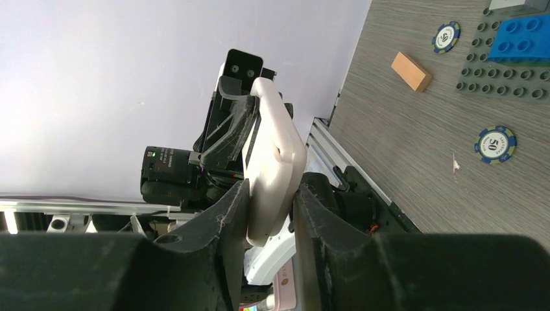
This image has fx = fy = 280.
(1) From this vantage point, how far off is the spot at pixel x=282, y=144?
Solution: 127 mm
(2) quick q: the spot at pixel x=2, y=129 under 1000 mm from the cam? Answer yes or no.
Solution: yes
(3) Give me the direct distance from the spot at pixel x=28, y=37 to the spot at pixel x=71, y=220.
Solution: 407 mm
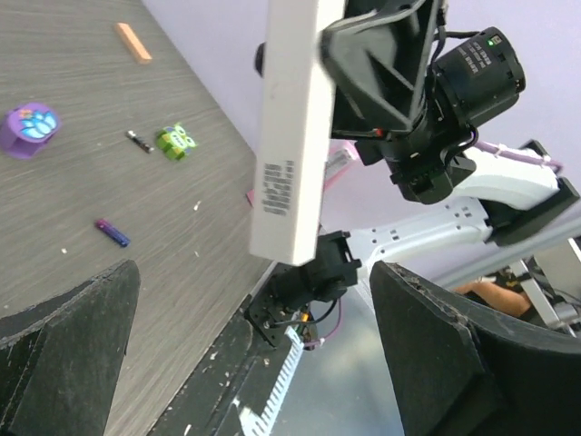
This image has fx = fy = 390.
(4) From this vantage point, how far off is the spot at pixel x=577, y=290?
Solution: 886 mm
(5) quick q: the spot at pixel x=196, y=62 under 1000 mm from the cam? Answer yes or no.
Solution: yes
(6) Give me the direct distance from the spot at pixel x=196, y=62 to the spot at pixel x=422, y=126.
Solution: 657 mm
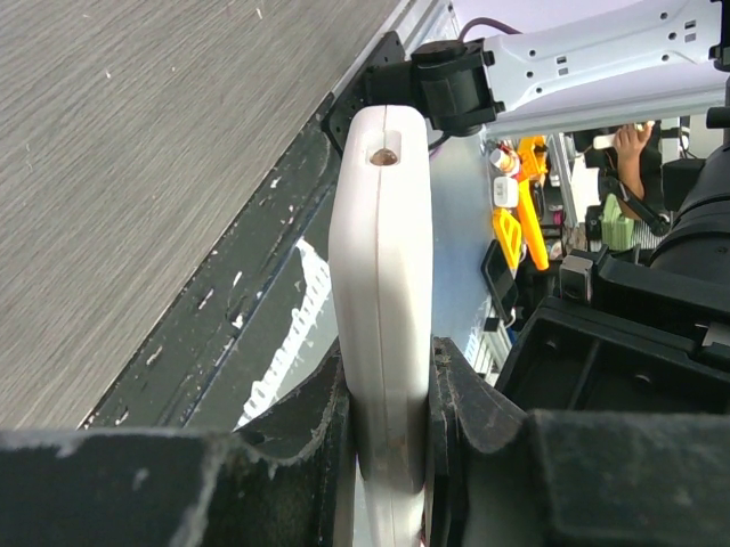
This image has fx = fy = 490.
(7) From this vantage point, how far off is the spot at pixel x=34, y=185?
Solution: 287 mm
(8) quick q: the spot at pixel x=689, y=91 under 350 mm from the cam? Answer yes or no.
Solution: no
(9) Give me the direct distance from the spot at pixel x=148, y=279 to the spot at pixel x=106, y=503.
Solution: 337 mm
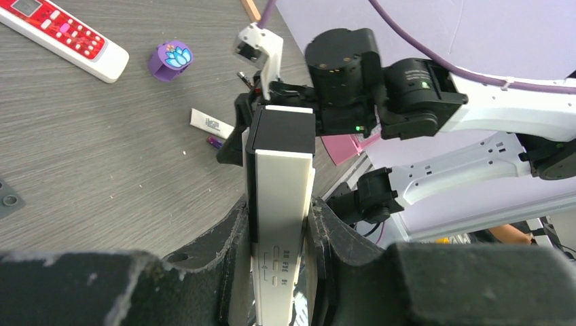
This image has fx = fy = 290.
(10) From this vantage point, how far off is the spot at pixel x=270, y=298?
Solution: 156 mm
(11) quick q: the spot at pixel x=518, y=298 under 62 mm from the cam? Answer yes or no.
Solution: yes
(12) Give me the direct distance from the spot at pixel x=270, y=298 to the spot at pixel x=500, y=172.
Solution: 427 mm
